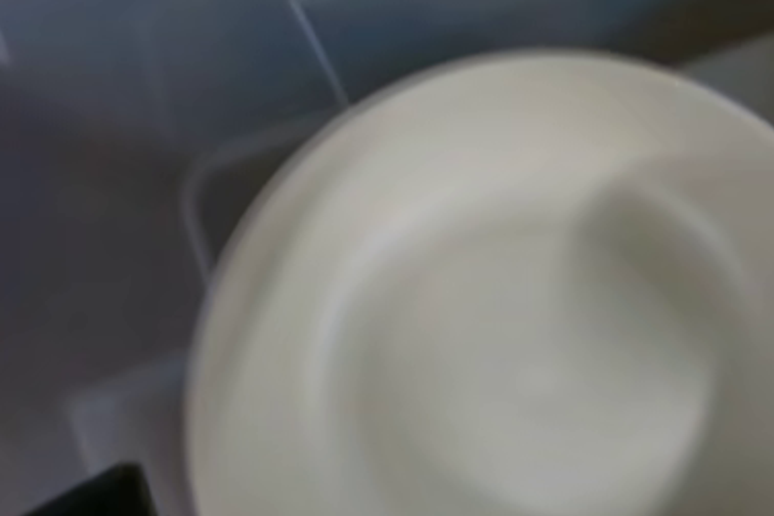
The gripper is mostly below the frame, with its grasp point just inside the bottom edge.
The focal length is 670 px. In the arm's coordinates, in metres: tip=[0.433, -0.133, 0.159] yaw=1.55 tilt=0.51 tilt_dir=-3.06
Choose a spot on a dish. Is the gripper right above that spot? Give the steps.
Dish: pixel (549, 330)
Where the gripper would land: (502, 377)
Offset right in the picture ≈ 0.017 m
Offset up in the picture ≈ 0.016 m
Picture right, in the arm's axes = (cos(yaw), sin(yaw)) = (cos(1.55), sin(1.55)) = (0.021, 1.000)
Picture up, in the arm's axes = (-sin(yaw), cos(yaw)) = (-1.000, 0.021)
Move = offset right × picture right + offset up × picture up = 0.017 × (0.021, 1.000) + 0.016 × (-1.000, 0.021) = (-0.016, 0.017) m
Goal = tip + move = (0.433, -0.133) + (-0.016, 0.017) = (0.417, -0.116) m
Distance to move = √((-0.016)² + 0.017²) = 0.023 m
Lined up (within 0.02 m)? 0.023 ≥ 0.02, so no
